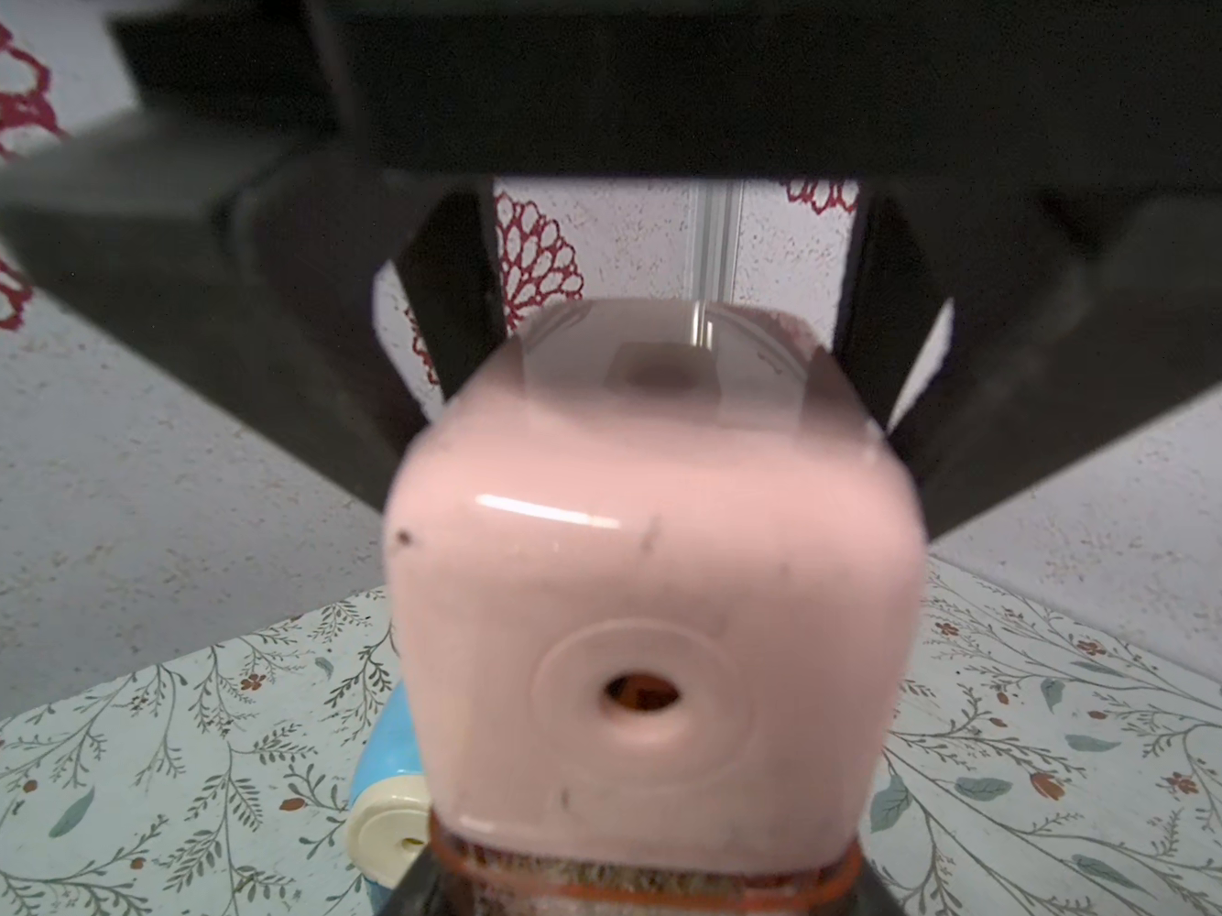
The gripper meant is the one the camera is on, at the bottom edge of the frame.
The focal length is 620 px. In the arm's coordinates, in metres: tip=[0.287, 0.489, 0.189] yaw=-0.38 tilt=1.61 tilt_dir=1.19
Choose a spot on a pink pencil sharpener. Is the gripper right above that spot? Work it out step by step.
Pink pencil sharpener: at (657, 539)
Spot straight below the gripper: (643, 883)
Gap right in the picture ≈ 0.002 m
Gap up in the picture ≈ -0.019 m (measured in the arm's xy plane; from this camera angle, the point appears above the landing spot)
Picture right, in the arm's axes = (cos(yaw), sin(yaw)) = (cos(-0.38), sin(-0.38)) = (0.929, -0.371)
Picture up, in the arm's axes = (-sin(yaw), cos(yaw)) = (0.371, 0.929)
Move = gap right × picture right + gap up × picture up = 0.002 × (0.929, -0.371) + (-0.019) × (0.371, 0.929) = (-0.005, -0.018) m
New position = tip + move = (0.287, 0.489) + (-0.005, -0.018) = (0.282, 0.471) m
Length of the move = √((-0.005)² + (-0.018)²) = 0.019 m
Lined up (within 0.02 m)? 0.019 < 0.02, so yes
